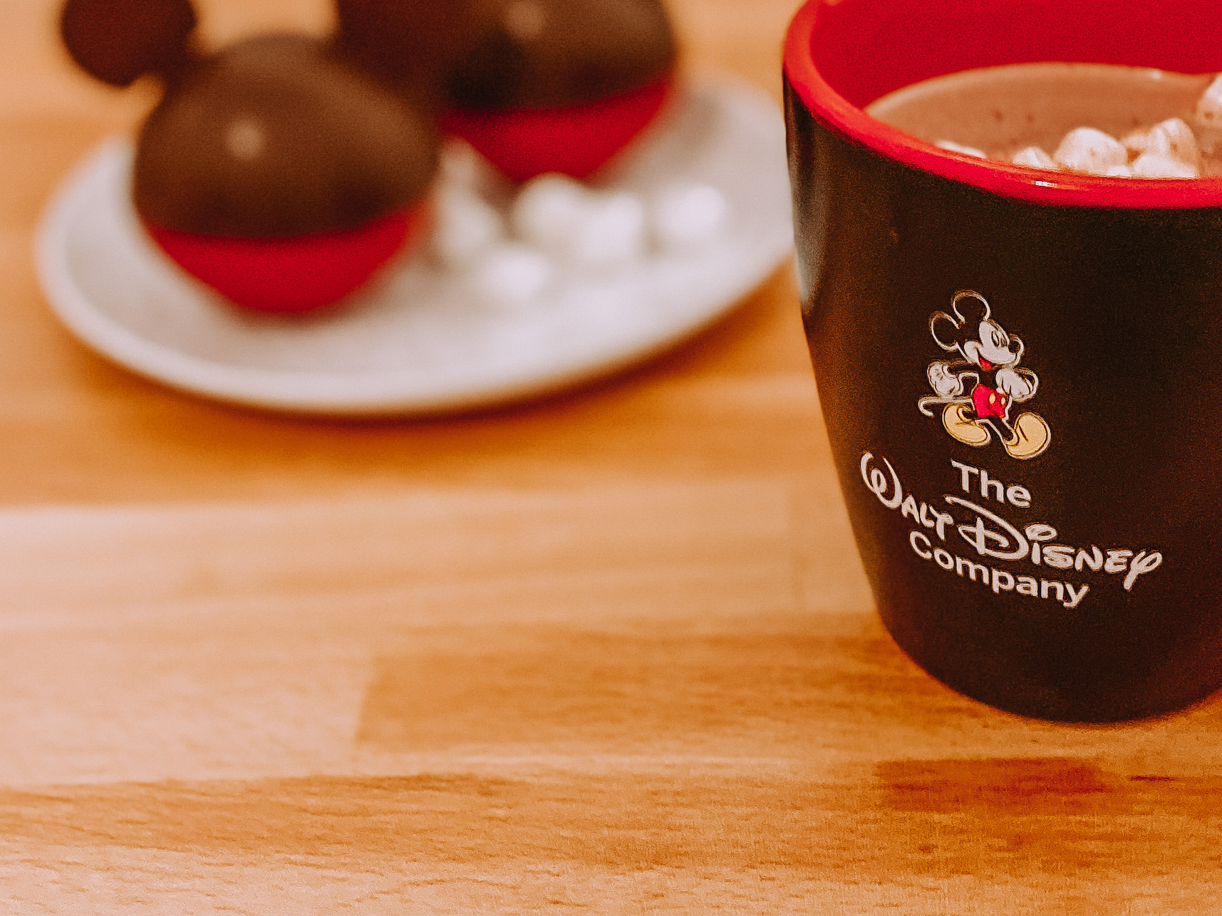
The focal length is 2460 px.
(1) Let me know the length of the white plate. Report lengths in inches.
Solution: 6.6
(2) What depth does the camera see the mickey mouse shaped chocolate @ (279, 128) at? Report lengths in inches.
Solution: 21.4
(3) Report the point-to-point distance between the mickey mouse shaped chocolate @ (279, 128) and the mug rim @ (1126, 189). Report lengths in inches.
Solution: 8.6
